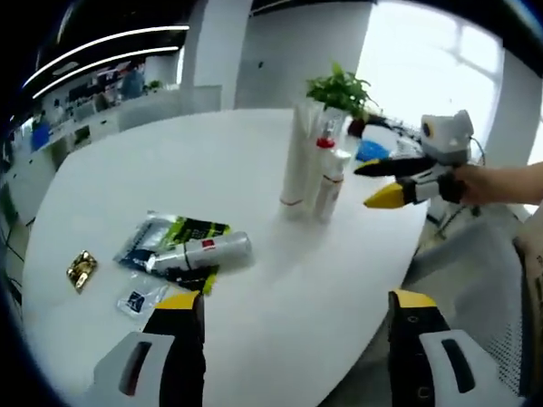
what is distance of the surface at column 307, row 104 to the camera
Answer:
It's 216mm away.
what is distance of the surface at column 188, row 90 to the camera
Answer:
It's 1431mm away.
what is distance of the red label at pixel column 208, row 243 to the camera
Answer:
It's 217mm away.
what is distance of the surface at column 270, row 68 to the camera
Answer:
It's 2452mm away.
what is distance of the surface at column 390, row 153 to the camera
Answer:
It's 566mm away.
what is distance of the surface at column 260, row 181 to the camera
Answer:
It's 405mm away.
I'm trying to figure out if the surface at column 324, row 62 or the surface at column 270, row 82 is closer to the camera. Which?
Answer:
The surface at column 324, row 62 is the nearer one.
